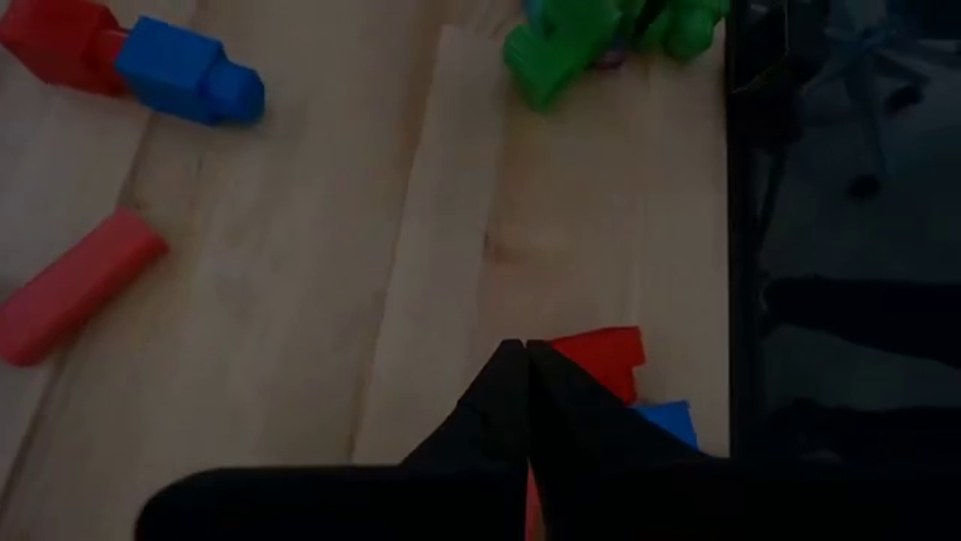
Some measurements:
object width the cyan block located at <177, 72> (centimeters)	4.3
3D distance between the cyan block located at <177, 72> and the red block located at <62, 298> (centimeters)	11.5
